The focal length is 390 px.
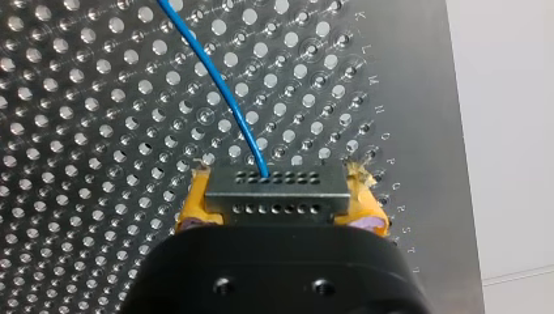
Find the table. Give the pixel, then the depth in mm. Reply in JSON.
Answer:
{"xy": [79, 196], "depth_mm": 299}

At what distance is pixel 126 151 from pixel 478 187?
1.174 ft

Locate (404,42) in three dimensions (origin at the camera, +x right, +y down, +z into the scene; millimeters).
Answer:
(79, -73, 241)

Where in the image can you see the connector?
(276,190)

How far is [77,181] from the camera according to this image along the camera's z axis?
11.54 inches

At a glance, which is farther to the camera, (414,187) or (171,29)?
(414,187)

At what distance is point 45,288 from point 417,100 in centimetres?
34.0

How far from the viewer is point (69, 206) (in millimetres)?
303

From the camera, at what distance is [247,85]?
10.10 inches

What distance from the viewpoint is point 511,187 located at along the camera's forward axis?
425 mm

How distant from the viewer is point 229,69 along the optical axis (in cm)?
25.3

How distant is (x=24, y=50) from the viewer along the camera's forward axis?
0.829ft

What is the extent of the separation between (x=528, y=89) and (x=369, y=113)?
8.91 inches

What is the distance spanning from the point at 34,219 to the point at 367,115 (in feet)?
0.877

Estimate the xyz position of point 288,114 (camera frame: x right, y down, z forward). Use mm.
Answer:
(8, -32, 264)

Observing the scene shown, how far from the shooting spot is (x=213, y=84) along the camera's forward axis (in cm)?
25.7

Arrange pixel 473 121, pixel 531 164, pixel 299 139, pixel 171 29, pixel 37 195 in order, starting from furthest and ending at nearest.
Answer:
pixel 531 164, pixel 473 121, pixel 37 195, pixel 299 139, pixel 171 29

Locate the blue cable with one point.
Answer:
(220, 83)

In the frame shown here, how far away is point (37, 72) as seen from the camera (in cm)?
25.8

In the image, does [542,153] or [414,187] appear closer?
[414,187]
